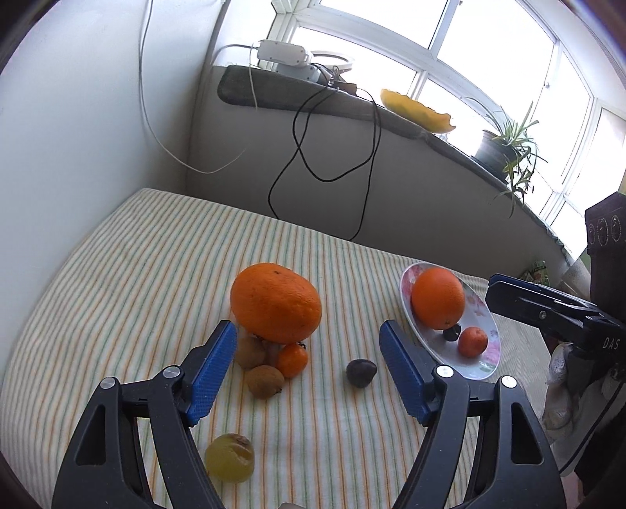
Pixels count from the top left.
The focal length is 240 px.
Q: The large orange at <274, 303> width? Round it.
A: About 7 centimeters.
